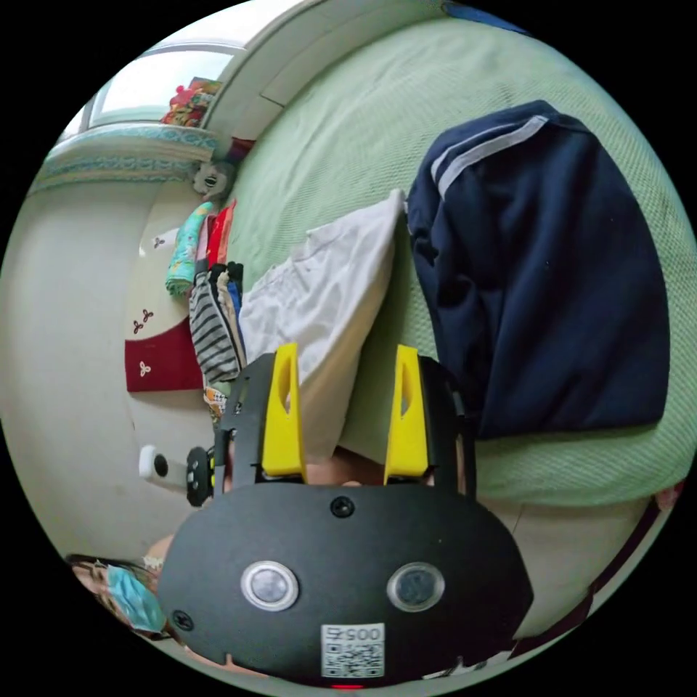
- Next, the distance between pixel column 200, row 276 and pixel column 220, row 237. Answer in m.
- Approx. 0.605 m
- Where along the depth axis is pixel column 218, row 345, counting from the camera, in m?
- Approx. 0.541 m
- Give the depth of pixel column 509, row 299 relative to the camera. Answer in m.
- Approx. 0.117 m
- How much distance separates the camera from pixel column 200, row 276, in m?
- Approx. 0.502 m
